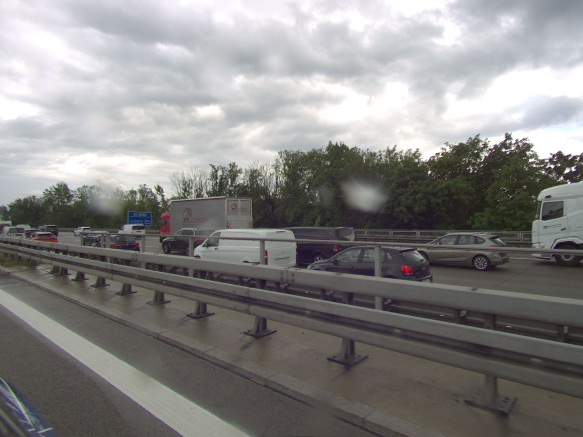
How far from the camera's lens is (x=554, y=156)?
38.6m

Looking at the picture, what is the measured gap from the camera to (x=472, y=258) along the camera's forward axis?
15.4m

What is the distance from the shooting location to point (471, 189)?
31853 millimetres

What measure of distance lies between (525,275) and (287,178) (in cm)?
5854

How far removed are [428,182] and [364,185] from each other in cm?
907

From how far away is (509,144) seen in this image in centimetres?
3450

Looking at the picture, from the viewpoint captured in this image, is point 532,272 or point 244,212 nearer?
point 532,272

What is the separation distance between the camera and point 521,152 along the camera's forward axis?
1331 inches

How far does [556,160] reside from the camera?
123 feet

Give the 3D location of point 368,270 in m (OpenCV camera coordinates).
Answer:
(2.08, 1.38, 9.77)

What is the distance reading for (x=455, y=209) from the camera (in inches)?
1370

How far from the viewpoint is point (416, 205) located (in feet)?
106

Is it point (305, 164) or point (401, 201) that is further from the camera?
point (305, 164)

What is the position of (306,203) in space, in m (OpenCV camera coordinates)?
(2.98, -2.83, 68.48)

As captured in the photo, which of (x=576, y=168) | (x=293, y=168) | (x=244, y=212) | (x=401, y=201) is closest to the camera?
(x=244, y=212)

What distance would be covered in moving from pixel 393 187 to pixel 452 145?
964 cm

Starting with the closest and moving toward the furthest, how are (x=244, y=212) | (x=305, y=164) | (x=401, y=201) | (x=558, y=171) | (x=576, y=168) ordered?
(x=244, y=212)
(x=401, y=201)
(x=576, y=168)
(x=558, y=171)
(x=305, y=164)

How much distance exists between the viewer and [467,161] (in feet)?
120

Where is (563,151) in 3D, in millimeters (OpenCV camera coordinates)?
(28724, -6895, 37358)

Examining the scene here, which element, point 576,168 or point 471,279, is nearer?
point 471,279

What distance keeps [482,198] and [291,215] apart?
124 ft

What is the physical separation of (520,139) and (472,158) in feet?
15.6

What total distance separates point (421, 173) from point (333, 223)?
12.6 metres
